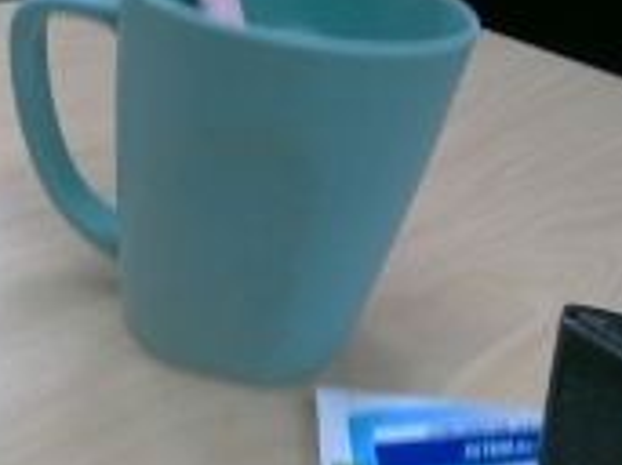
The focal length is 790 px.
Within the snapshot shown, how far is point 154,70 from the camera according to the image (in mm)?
176

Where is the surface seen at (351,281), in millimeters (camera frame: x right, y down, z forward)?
(10, 13, 210)

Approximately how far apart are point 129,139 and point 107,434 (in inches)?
2.95

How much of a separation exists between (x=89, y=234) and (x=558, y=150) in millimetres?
280

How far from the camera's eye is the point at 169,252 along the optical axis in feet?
0.657

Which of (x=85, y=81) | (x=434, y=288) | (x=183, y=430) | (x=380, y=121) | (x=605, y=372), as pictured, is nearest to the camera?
(x=605, y=372)

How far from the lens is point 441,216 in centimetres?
34.1

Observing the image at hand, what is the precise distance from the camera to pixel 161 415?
0.203m

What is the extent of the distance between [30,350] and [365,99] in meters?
0.115

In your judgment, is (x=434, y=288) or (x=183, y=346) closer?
(x=183, y=346)

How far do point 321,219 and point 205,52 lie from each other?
4.9 cm

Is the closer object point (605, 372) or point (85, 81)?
point (605, 372)

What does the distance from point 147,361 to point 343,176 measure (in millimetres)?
82

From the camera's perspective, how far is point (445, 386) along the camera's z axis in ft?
0.796

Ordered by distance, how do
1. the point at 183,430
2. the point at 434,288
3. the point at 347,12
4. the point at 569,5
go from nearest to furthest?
the point at 183,430 → the point at 347,12 → the point at 434,288 → the point at 569,5

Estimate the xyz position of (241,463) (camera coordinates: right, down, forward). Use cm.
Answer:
(-1.8, 5.8, 19.6)

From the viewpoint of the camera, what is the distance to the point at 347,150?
180mm

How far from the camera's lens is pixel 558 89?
522 mm

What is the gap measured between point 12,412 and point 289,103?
10.4cm

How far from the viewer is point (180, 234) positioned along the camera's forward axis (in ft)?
0.640

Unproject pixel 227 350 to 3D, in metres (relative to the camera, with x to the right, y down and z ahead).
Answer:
(-0.023, 0.032, 0.214)

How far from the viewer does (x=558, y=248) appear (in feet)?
1.108
